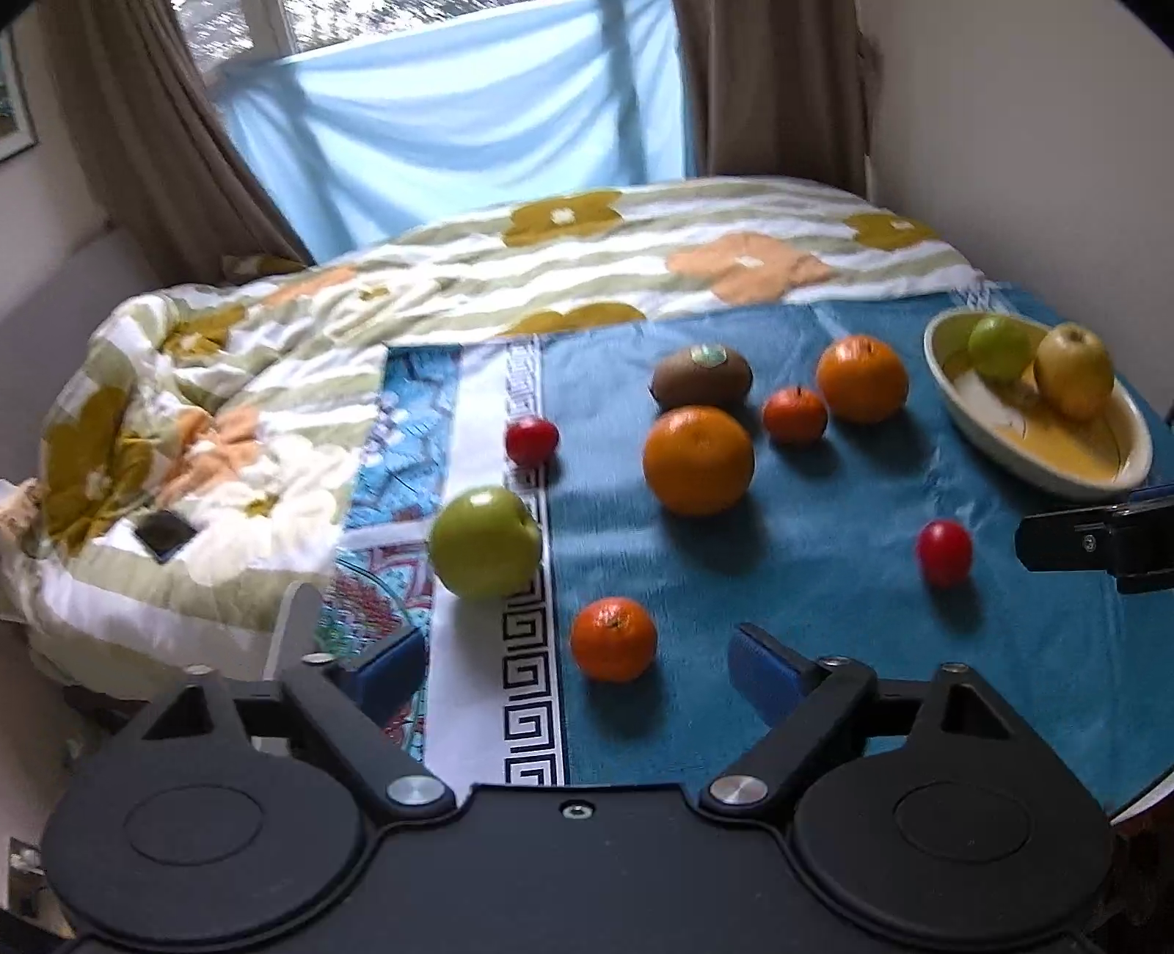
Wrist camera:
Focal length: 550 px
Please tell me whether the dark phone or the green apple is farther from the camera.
the dark phone

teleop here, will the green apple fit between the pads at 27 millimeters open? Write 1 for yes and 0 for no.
0

